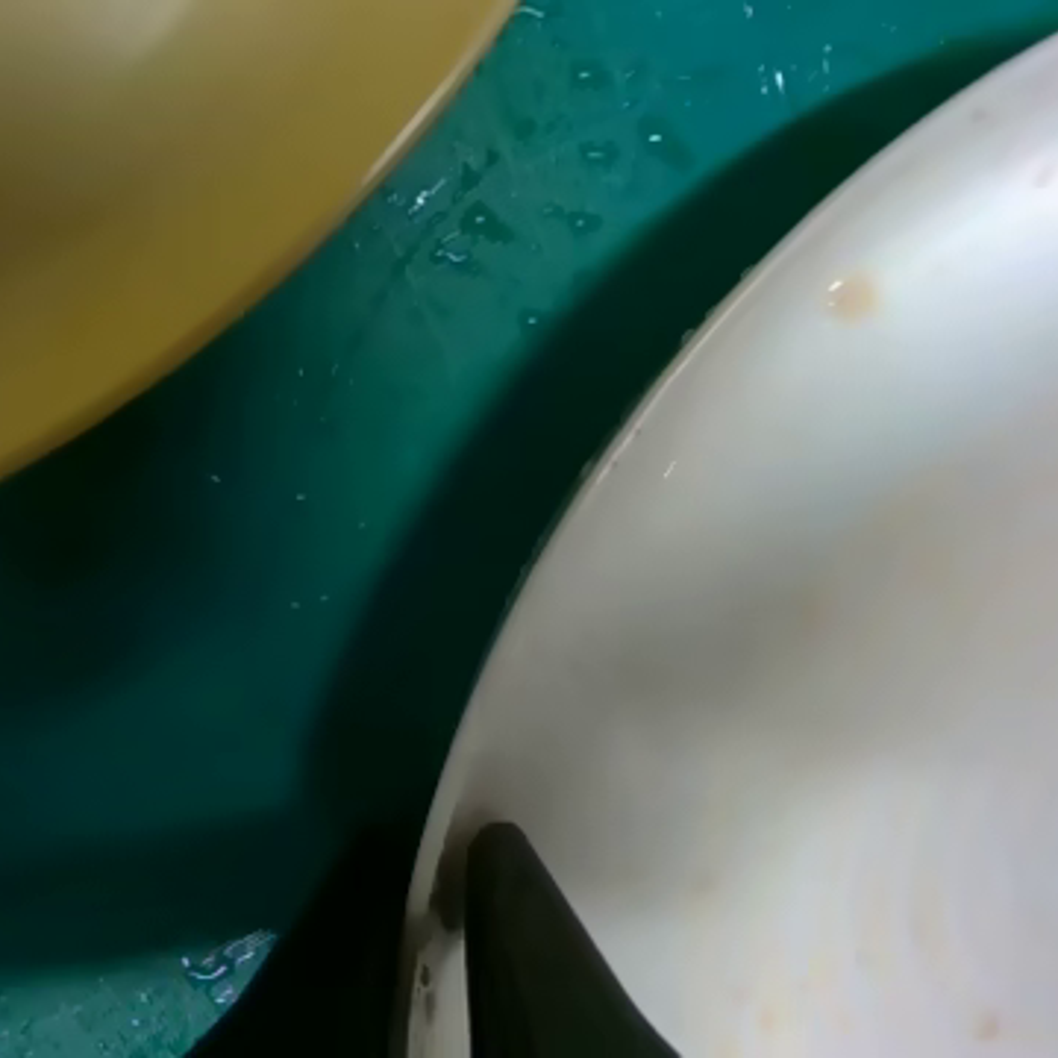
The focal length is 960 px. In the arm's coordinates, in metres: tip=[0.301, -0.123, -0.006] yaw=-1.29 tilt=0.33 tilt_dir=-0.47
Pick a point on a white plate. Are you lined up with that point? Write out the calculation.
White plate: pixel (918, 733)
Where the gripper would land: (427, 869)
Gap right in the image ≈ 0.055 m
Gap up in the image ≈ 0.010 m
Image right, in the arm's axes = (cos(yaw), sin(yaw)) = (cos(-1.29), sin(-1.29)) = (0.277, -0.961)
Image up, in the arm's axes = (-sin(yaw), cos(yaw)) = (0.961, 0.277)
Move = gap right × image right + gap up × image up = 0.055 × (0.277, -0.961) + 0.010 × (0.961, 0.277) = (0.025, -0.050) m
Target = tip + move = (0.301, -0.123) + (0.025, -0.050) = (0.326, -0.173) m
Distance to move = √(0.025² + (-0.050)²) = 0.056 m
Lined up (within 0.02 m)? 0.056 ≥ 0.02, so no
